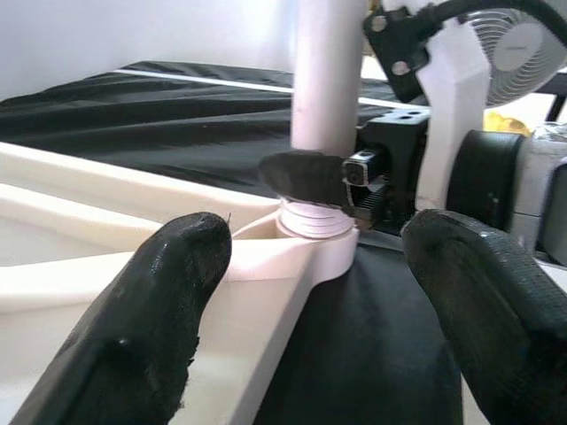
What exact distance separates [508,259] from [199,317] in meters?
0.064

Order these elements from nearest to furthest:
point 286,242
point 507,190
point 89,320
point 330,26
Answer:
point 89,320
point 507,190
point 330,26
point 286,242

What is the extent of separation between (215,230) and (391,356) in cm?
18.3

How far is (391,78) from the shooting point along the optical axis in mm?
147

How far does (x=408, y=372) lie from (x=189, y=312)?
19.2 cm

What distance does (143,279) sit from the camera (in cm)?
6.4

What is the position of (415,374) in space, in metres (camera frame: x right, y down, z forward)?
(0.079, 0.098, 0.217)

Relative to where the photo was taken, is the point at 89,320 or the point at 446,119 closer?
the point at 89,320

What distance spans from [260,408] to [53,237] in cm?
22.5

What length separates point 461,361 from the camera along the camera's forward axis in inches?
2.87

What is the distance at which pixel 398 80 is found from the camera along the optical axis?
0.477 ft

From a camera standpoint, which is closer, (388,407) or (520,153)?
(520,153)

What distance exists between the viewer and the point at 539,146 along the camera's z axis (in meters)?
0.130

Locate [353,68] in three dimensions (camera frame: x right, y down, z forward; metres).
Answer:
(0.036, -0.078, 0.190)

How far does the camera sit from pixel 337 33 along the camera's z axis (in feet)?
0.593

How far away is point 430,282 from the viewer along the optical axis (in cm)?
8.9

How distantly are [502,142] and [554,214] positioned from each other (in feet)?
0.105

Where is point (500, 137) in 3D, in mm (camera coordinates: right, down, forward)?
(84, -30, 139)

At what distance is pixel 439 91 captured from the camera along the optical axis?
13.7 centimetres

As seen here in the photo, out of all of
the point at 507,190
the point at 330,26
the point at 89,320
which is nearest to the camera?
the point at 89,320

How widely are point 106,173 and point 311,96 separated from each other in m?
0.246

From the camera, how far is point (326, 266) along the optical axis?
0.268m

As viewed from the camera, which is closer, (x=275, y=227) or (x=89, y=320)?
(x=89, y=320)
